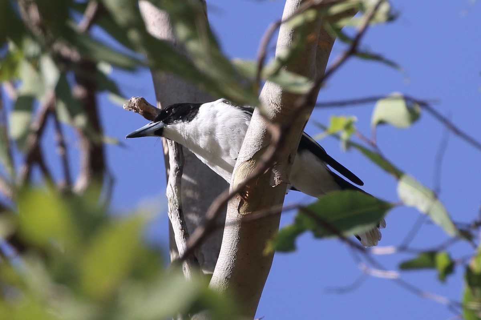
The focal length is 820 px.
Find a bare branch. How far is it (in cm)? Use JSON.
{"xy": [177, 206], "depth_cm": 96.3}
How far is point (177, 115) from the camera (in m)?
1.118
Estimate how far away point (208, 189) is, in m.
1.110
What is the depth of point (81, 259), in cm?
48.2
